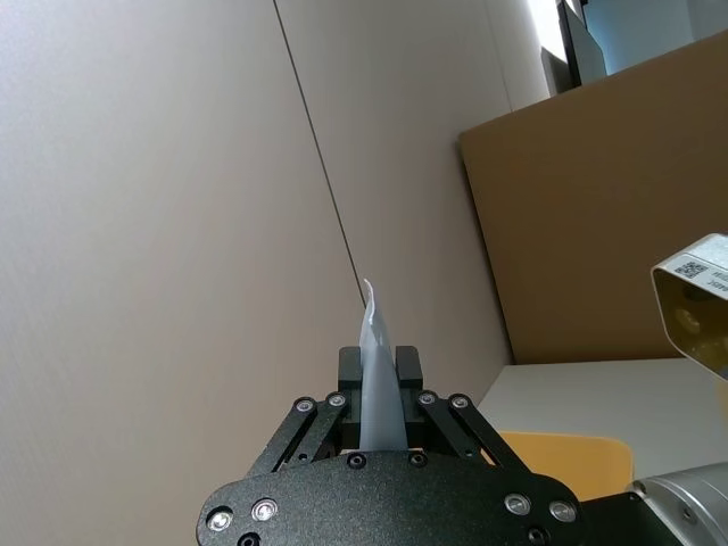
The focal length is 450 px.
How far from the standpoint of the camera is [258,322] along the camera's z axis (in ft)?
1.521

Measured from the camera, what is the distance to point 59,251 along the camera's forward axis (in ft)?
1.074

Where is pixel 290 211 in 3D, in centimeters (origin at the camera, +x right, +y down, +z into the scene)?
(-8.5, -7.5, 52.8)

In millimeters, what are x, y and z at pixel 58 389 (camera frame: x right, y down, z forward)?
(-215, 81, 313)

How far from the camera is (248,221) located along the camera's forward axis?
1.559 ft

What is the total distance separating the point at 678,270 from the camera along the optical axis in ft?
0.458

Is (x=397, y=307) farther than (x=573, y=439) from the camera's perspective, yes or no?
Yes

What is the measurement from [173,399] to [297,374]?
14.7 cm

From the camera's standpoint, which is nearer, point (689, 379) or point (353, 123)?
point (353, 123)

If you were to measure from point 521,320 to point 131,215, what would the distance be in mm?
817

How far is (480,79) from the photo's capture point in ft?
3.744

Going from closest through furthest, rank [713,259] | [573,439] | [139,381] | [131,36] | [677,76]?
1. [713,259]
2. [139,381]
3. [131,36]
4. [573,439]
5. [677,76]

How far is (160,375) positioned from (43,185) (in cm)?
17.0

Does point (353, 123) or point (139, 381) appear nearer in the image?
point (139, 381)

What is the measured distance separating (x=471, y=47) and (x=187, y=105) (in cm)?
92.5

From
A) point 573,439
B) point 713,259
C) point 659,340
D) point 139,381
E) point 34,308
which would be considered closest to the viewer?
point 713,259

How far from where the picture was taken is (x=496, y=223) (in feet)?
3.102

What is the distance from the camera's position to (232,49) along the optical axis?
1.623 feet

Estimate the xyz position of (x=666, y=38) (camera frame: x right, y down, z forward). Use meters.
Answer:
(2.057, -1.609, 3.009)

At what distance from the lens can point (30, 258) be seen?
31.2cm

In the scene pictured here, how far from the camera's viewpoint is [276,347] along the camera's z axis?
18.81 inches

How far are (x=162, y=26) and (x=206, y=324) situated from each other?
29.0 cm

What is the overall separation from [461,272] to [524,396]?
26.0 cm
